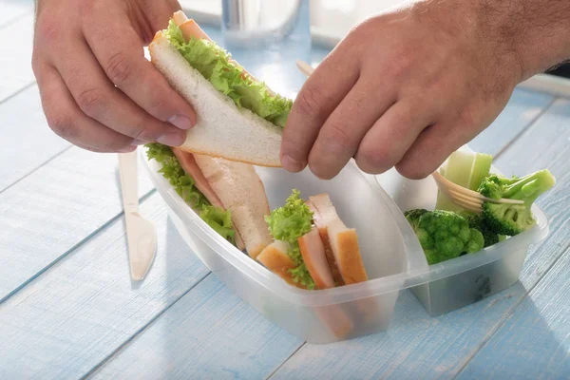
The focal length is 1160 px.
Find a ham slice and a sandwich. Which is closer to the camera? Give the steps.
Ham slice: pixel (202, 185), depth ≈ 71.3 cm
Sandwich: pixel (220, 97), depth ≈ 63.5 cm
Compare the depths: 63.5 < 71.3
Closer: sandwich
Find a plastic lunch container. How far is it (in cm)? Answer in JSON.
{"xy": [377, 254], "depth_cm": 68.6}
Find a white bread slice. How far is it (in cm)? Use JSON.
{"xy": [217, 114], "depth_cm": 63.9}
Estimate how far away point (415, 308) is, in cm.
67.5
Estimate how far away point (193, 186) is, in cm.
71.7
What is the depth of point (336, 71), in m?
0.583
